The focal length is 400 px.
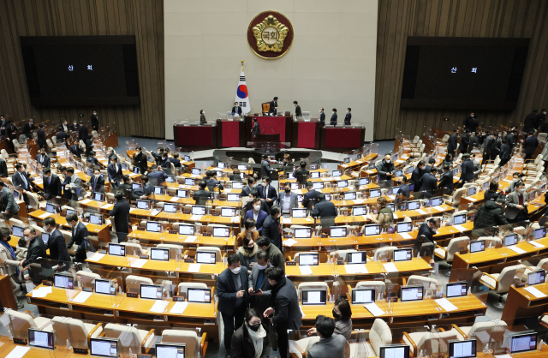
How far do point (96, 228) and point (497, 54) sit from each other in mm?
18640

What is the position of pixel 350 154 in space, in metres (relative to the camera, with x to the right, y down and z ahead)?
(3.13, -1.00, 16.44)

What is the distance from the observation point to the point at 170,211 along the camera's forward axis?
9.81 metres

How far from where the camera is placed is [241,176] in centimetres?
1376

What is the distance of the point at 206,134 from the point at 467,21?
43.8ft

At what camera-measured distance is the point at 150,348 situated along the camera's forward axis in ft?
15.9

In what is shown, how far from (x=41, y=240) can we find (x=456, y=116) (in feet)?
63.4

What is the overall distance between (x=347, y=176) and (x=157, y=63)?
39.6 ft

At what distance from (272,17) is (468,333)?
17236 mm

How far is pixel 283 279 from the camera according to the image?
4957mm

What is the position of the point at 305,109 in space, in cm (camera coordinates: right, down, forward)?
(159, -355, 2050)

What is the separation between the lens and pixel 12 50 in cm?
2002

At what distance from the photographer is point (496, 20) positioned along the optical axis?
18.8 m

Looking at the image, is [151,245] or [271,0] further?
[271,0]

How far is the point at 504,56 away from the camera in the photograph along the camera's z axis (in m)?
18.7

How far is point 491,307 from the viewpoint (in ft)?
23.2

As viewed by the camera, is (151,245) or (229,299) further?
(151,245)

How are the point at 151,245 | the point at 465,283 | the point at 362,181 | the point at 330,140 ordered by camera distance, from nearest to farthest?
the point at 465,283 < the point at 151,245 < the point at 362,181 < the point at 330,140

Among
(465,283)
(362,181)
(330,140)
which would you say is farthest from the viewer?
(330,140)

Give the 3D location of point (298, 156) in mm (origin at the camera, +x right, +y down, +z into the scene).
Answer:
(1116, -1038, 18422)

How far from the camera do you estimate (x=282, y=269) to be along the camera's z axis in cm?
521

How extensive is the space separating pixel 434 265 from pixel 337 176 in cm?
624

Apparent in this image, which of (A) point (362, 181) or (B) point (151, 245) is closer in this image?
(B) point (151, 245)
